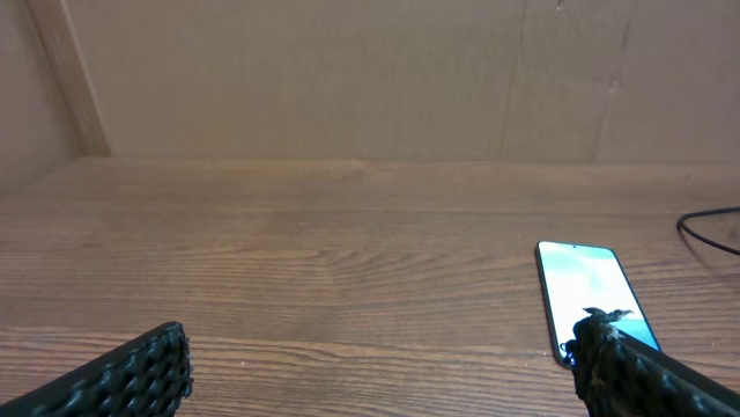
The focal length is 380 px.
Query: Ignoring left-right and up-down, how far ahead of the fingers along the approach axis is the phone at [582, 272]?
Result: 0.222 m
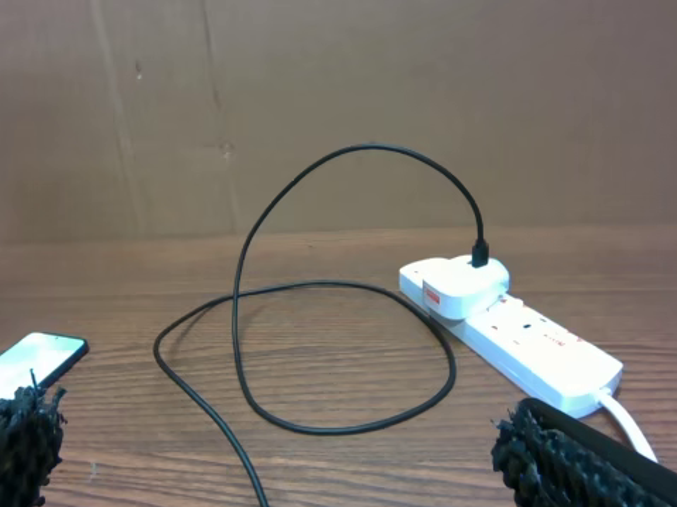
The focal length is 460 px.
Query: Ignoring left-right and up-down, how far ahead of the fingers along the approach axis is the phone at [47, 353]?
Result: 0.270 m
